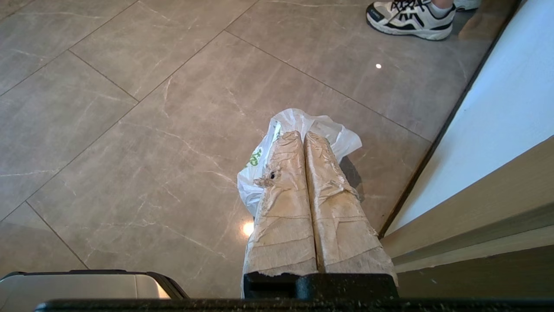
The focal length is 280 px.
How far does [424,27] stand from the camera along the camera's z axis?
3.156 ft

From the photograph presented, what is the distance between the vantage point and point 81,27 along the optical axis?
3.568 ft

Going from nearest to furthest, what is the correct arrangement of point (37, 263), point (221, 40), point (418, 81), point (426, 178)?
1. point (426, 178)
2. point (37, 263)
3. point (418, 81)
4. point (221, 40)

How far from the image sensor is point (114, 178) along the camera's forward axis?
0.79m

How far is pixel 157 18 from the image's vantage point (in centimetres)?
109.3

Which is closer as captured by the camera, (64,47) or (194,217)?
(194,217)

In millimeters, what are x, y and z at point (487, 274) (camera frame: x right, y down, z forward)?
(182, 102, 241)

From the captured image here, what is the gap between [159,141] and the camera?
841mm

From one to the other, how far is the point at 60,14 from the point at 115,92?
1.739 ft

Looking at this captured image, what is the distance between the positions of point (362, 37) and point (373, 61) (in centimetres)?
12.0

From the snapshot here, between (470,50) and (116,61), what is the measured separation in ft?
4.10

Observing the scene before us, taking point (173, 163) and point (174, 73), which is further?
point (174, 73)

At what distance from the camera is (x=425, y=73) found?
3.053ft

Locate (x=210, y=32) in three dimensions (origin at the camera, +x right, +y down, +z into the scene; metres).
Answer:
(-0.249, -0.466, 1.049)

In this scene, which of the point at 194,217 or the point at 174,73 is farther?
the point at 174,73

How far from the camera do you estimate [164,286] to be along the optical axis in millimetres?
430

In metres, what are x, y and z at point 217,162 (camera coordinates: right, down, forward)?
(-0.171, 0.017, 0.802)

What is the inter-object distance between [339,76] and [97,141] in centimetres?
78.6

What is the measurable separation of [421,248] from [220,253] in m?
0.49

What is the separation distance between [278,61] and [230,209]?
539 mm

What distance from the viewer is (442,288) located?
12.97 inches

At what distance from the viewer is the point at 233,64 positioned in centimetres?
96.9

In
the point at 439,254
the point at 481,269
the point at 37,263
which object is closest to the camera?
the point at 481,269
